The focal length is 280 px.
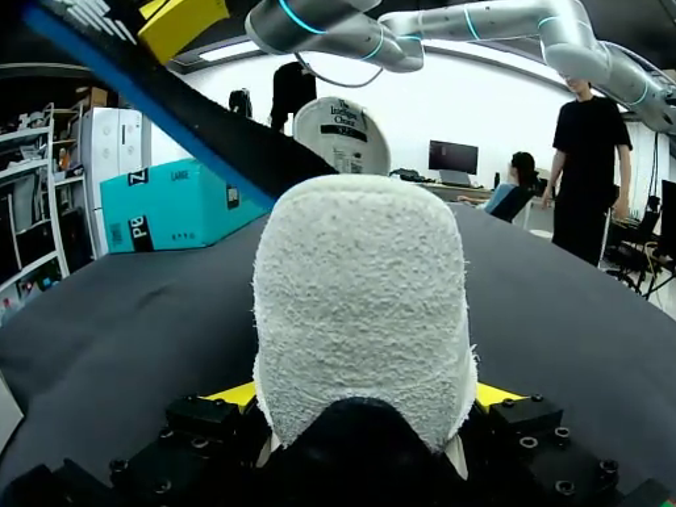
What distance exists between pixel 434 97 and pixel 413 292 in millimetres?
3513

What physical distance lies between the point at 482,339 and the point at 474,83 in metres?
3.67

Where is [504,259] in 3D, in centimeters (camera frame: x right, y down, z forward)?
(24.9, 0.5, 36.6)

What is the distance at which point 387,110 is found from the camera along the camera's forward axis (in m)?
2.92

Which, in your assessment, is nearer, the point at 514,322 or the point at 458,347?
the point at 458,347

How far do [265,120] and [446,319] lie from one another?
356.2cm

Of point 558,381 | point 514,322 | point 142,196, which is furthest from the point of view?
point 142,196

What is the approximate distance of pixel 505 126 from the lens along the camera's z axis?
2776 mm

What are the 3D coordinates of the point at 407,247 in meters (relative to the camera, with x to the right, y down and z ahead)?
(0.016, -0.001, 0.064)

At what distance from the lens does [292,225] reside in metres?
0.07

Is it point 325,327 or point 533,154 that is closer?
point 325,327

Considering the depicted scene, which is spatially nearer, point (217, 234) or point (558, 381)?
point (558, 381)

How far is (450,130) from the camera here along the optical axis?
2897 mm

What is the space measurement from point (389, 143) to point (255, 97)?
5.865ft

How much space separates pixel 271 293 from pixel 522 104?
13.221ft

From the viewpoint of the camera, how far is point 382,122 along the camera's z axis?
116.80 inches

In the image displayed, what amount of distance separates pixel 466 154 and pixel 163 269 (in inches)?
129.28

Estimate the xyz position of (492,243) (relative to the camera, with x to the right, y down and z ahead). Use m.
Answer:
(0.277, -0.022, 0.447)

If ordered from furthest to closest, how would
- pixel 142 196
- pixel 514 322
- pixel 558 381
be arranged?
pixel 142 196 → pixel 514 322 → pixel 558 381

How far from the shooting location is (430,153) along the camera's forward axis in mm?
2921

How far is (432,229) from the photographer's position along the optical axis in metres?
0.06

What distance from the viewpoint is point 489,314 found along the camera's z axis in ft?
0.72

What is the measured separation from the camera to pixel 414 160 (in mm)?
3046
